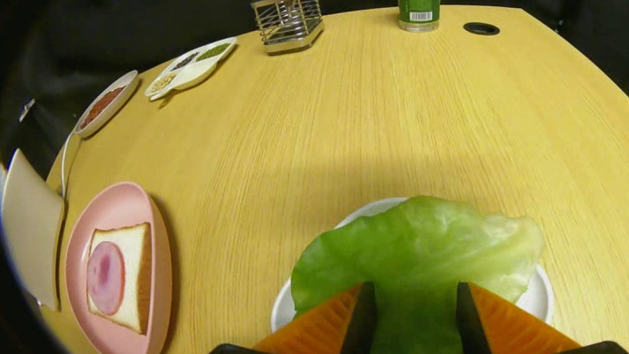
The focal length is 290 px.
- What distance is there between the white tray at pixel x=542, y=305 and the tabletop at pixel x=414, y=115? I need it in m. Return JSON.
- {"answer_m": 0.199}
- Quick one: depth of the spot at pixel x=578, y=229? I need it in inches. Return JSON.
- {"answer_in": 4.9}
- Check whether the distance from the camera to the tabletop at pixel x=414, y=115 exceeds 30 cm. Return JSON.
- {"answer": false}
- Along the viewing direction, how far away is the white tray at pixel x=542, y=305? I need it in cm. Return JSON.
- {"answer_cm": 10.3}
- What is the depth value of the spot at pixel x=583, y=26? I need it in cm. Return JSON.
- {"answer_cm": 41.0}
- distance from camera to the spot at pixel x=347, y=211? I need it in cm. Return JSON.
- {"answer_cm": 19.6}
